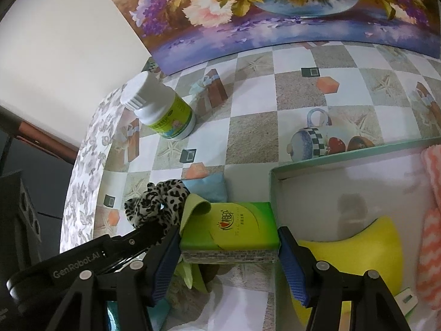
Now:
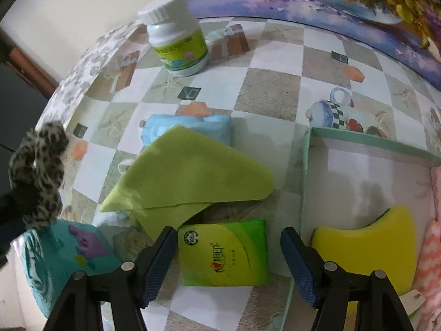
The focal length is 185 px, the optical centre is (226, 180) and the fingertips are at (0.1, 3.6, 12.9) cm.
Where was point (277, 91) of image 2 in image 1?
[258, 135]
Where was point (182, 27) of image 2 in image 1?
[161, 104]
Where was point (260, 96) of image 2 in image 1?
[244, 145]
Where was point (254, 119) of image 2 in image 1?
[243, 169]
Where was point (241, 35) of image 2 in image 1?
[218, 81]
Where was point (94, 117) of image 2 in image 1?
[117, 187]
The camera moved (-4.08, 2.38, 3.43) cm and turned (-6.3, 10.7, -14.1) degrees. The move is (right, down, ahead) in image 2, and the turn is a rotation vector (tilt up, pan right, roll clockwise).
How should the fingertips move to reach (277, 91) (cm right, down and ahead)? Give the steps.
Match in image 1: (258, 135)
Lens distortion: too large to triangulate
Estimated depth ≈ 17.5 cm
Right of the camera ≈ 5.3 cm
Down from the camera ≈ -9.4 cm
Offset = (right, down, depth) − fingertips = (5.3, -9.4, 17.5) − (0.1, 3.6, 12.9) = (5.2, -13.0, 4.6) cm
Between the fingers? no
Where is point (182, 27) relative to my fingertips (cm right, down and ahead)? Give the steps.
Match in image 1: (161, 104)
Lens distortion: too large to triangulate
Estimated depth ≈ 13.7 cm
Right of the camera ≈ -4.5 cm
Down from the camera ≈ -15.5 cm
Offset = (right, down, depth) − fingertips = (-4.5, -15.5, 13.7) − (0.1, 3.6, 12.9) = (-4.6, -19.1, 0.8) cm
Between the fingers? no
